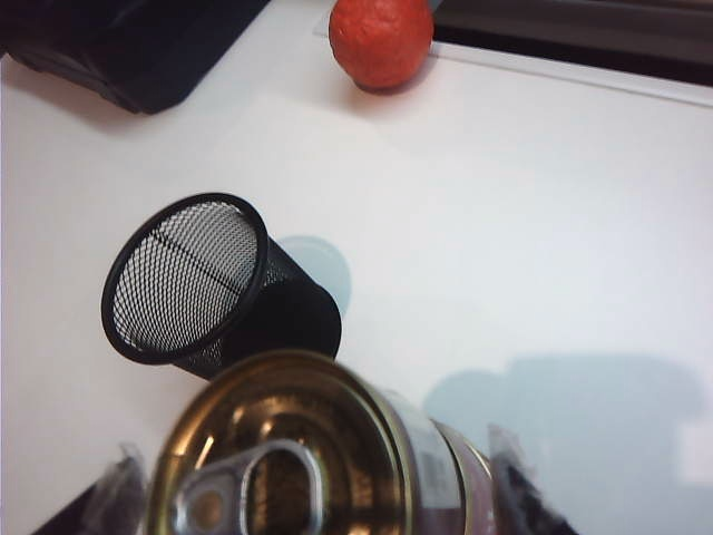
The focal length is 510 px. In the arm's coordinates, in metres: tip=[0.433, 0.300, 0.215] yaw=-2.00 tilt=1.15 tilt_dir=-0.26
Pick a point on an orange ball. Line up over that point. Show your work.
Orange ball: at (380, 38)
Going straight down, the gripper lands at: (315, 463)
Offset right in the image: about -0.024 m (as if seen from straight overhead; perspective puts the point's pixel right of the landing spot)
Offset up in the image: about 0.291 m
Image right, in the arm's axes = (cos(yaw), sin(yaw)) = (cos(-2.00), sin(-2.00)) = (-0.416, -0.909)
Image up, in the arm's axes = (-sin(yaw), cos(yaw)) = (0.909, -0.416)
Move = offset right * image right + offset up * image up = -0.024 * (-0.416, -0.909) + 0.291 * (0.909, -0.416) = (0.275, -0.099) m
Target = tip + move = (0.433, 0.300) + (0.275, -0.099) = (0.708, 0.201) m
Distance to move = sqrt(0.275^2 + (-0.099)^2) = 0.292 m
Lined up before the move (within 0.02 m)? 0.292 >= 0.02, so no
